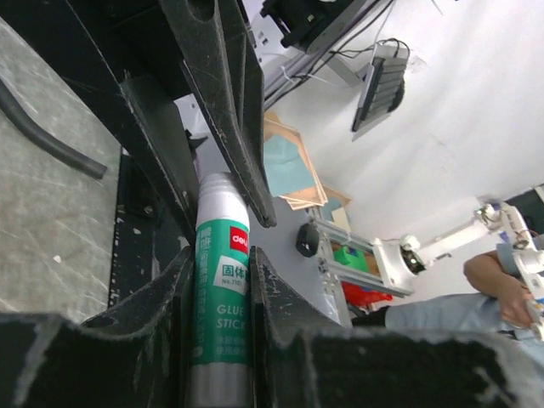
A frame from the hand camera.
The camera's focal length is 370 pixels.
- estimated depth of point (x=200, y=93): 11.8cm
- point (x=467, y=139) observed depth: 167.3cm
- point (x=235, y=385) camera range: 9.9cm
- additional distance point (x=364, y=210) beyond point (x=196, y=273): 187.2cm
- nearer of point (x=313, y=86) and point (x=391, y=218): point (x=313, y=86)
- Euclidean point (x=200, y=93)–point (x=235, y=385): 8.9cm
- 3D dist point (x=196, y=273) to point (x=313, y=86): 110.3cm
